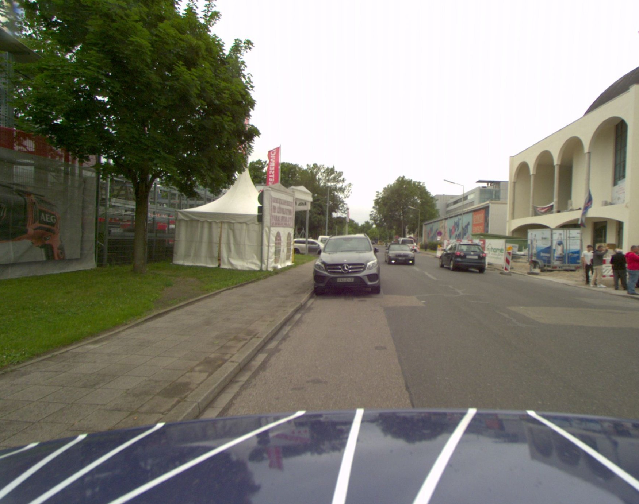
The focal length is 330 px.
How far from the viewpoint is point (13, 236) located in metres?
9.51

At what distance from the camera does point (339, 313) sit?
7793 millimetres

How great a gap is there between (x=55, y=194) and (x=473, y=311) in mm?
11828

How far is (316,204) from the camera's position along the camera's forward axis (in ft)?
224

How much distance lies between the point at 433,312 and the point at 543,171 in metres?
37.0

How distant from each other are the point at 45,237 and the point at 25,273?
1.07m

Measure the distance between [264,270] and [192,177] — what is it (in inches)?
185

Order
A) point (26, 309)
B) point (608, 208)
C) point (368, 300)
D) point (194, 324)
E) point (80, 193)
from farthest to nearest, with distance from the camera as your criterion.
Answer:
point (608, 208) > point (80, 193) > point (368, 300) > point (26, 309) > point (194, 324)

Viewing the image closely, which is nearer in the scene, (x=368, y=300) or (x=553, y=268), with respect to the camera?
(x=368, y=300)

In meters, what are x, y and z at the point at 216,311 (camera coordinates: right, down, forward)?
(-2.11, 1.27, 7.44)

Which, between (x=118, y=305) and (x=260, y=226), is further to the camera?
(x=260, y=226)

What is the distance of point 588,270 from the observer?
13.3 metres

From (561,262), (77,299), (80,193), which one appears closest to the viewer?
(77,299)

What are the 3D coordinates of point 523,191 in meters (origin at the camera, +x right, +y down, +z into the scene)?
(23.22, -6.89, 34.92)

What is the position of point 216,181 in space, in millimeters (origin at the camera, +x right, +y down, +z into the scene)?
(-2801, -1993, 9732)

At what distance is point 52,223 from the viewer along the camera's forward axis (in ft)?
34.3

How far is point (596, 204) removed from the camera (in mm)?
23794

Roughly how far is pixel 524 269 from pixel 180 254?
795 inches

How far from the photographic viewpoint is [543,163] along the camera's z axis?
112 ft

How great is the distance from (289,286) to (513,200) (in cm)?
3372

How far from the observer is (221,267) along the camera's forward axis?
14377mm

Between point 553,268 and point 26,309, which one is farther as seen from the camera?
point 553,268

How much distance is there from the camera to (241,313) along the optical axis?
24.7 ft
